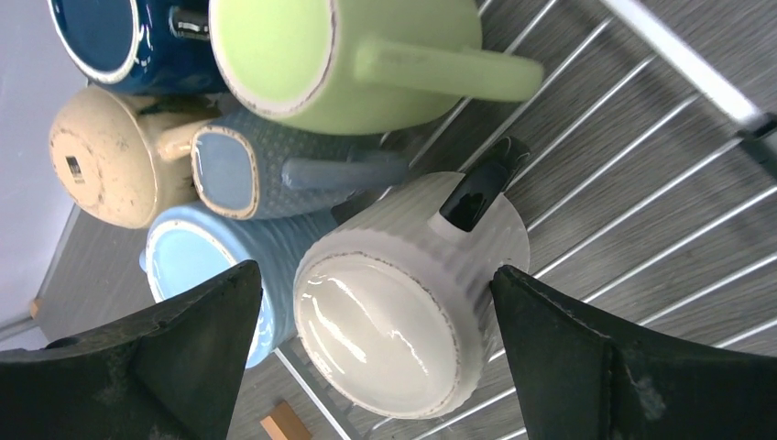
Q: Which direction, right or left, should a viewer glance to move from the light blue cup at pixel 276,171 over to the white mug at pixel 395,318 in this picture?
A: right
Q: Suppose a calibration error shifted a marker from the white mug to the light blue cup. In which direction is the shift, left or right?
A: left
Q: Considering only the light blue cup and the pale orange block at pixel 284,419, is the pale orange block at pixel 284,419 in the foreground or the background?
A: the background
Q: With a gradient filter shading the lower part of the frame, which of the pale orange block at pixel 284,419 or the white mug receives heavier shading?
A: the pale orange block
